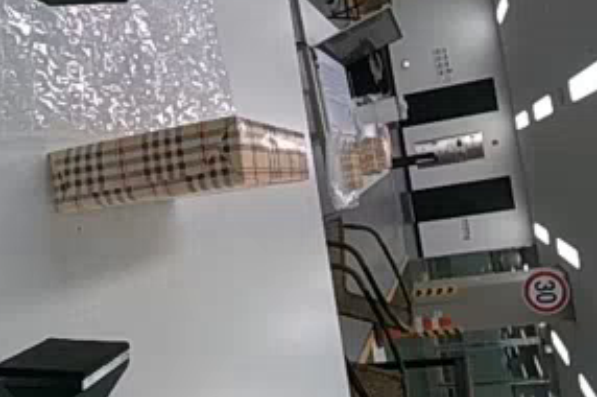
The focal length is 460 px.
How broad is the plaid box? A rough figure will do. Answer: Roughly 0.03 meters.
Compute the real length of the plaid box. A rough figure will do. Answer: Roughly 0.14 meters.
